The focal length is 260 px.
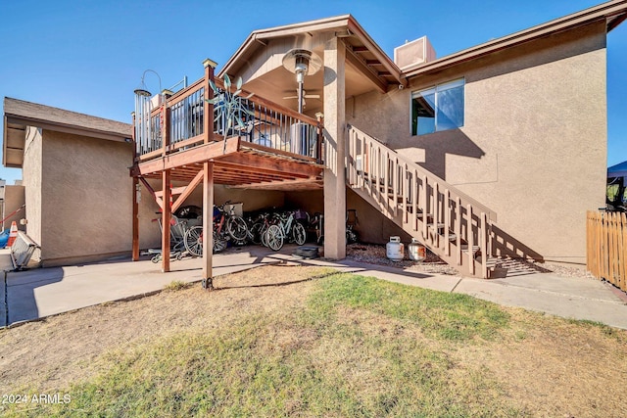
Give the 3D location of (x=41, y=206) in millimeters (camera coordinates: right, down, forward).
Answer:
(-5636, -61, 5488)

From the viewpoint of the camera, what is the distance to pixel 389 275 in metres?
4.67

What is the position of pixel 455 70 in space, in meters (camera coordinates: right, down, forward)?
(3.49, -3.41, 6.53)

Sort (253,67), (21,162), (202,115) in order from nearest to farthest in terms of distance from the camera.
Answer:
(202,115)
(253,67)
(21,162)

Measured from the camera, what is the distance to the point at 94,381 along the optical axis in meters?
1.89

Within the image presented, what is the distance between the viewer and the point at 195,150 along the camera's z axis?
430 cm

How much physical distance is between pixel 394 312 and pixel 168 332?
2.42m

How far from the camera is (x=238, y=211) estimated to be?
8.69 meters

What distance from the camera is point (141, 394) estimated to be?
176cm

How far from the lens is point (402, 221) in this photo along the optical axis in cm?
514

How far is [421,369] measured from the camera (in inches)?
79.6

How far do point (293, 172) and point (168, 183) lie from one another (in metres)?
2.39

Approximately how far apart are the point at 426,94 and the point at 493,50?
1.65 metres

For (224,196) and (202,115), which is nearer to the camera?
(202,115)

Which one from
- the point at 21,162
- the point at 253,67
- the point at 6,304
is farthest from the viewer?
the point at 21,162

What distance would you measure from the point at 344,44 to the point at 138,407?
6789 millimetres

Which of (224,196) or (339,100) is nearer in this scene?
(339,100)

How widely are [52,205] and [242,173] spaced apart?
408 cm

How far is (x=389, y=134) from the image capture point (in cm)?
760

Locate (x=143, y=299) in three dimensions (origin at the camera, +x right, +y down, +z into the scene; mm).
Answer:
(-2337, 1239, 3641)

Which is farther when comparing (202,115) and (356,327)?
(202,115)

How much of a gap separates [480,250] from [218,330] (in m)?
4.58

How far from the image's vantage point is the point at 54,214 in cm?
567
